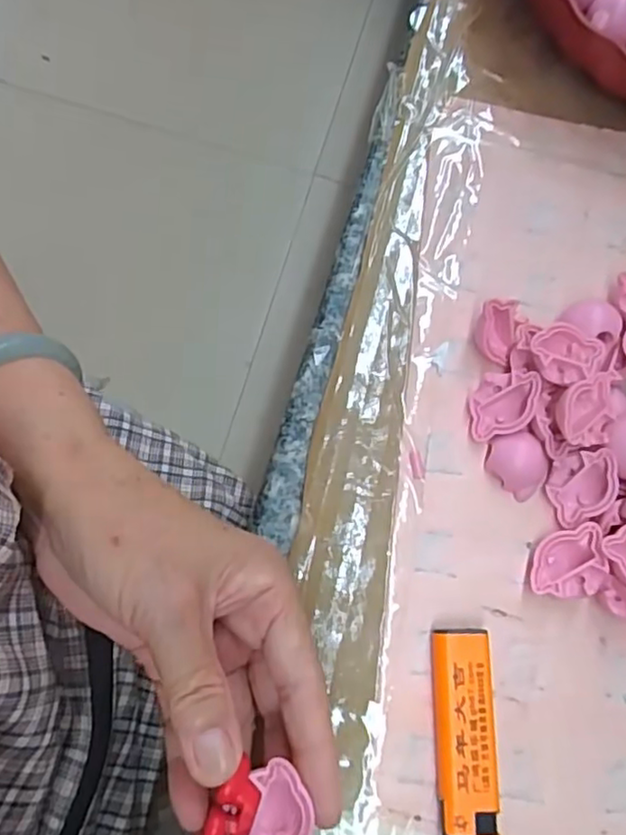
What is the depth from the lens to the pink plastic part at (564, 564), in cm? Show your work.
Edge pixels: (530, 566), (608, 565)
Real span parallel to the image plane: about 3.4 cm
Span in the image = sqrt((608 - 530)^2 + (566 - 565)^2) = 78 px
Focal length: about 640 px
Distance = focal length * real span / span in the image = 640 * 3.4 / 78 = 27.9 cm
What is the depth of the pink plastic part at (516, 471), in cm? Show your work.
Edge pixels: (494, 438), (541, 485)
Real span parallel to the image plane: about 3.1 cm
Span in the image = sqrt((541 - 494)^2 + (485 - 438)^2) = 66 px
Distance = focal length * real span / span in the image = 640 * 3.1 / 66 = 30.1 cm
